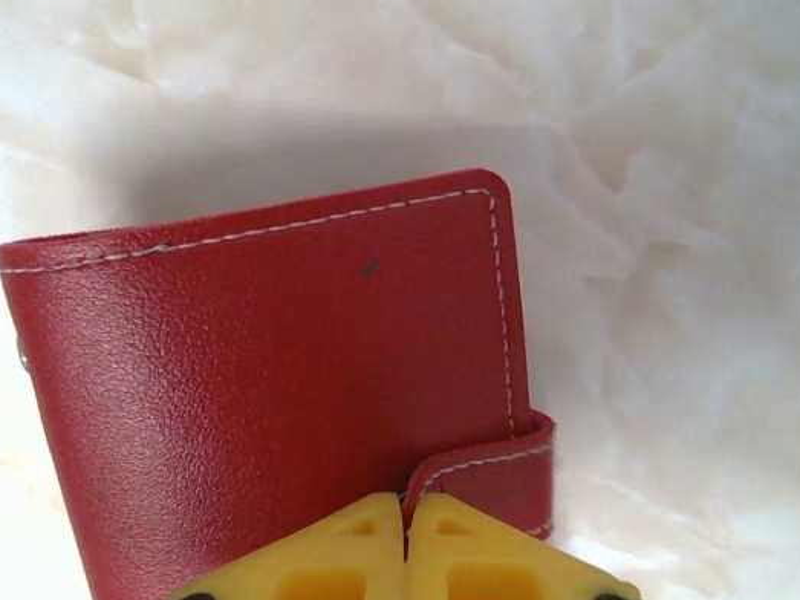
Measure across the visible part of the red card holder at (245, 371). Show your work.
Physical size ≈ 7.3 cm
Edges: (53, 452), (520, 321)
Size in the image = sqrt((520 - 53)^2 + (452 - 321)^2) = 485 px
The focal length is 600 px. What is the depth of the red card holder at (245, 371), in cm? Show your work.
Distance = focal length * physical size / size in the image = 600 * 7.3 / 485 = 9.0 cm
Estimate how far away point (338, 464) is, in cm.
9.2
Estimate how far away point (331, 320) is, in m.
0.087
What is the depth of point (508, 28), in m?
0.104
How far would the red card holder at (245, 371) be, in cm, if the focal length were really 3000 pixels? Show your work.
Distance = focal length * physical size / size in the image = 3000 * 7.3 / 485 = 45.2 cm
